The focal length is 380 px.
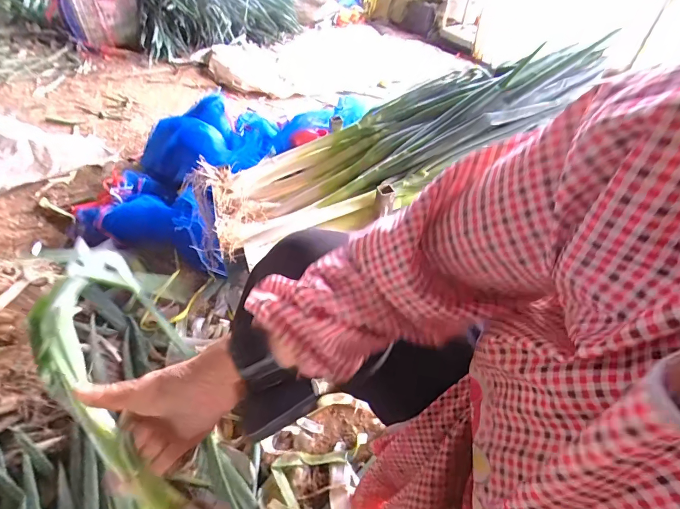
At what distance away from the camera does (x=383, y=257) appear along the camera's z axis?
32.3 cm

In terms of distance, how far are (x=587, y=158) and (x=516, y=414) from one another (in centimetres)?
18.1

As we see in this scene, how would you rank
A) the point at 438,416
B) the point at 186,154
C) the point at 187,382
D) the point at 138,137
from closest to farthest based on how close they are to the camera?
the point at 187,382
the point at 438,416
the point at 186,154
the point at 138,137

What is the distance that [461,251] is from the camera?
0.302 m

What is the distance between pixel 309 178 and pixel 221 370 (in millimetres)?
562

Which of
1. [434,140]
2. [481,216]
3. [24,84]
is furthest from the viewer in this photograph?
[24,84]

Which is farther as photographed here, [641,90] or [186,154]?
[186,154]

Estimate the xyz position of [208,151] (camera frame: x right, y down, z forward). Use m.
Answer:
(-0.378, -0.296, 1.085)

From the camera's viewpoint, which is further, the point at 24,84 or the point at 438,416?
the point at 24,84

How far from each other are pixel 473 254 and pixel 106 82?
226.6 centimetres

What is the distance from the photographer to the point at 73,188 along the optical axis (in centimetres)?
129.4

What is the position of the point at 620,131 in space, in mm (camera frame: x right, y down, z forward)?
(142, -63, 192)

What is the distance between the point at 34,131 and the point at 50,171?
0.685 feet

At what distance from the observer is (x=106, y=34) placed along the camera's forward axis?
85.51 inches

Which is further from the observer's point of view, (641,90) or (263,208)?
(263,208)

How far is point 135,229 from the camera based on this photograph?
1038 mm

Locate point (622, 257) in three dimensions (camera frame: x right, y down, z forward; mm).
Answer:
(157, 2, 211)

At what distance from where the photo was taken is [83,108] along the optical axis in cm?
172.7

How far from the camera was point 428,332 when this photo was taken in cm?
35.5

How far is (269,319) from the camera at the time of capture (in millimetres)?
330

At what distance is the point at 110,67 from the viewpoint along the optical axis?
2.026 meters

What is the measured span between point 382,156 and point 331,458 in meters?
0.591

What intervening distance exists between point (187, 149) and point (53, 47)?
1.731 metres
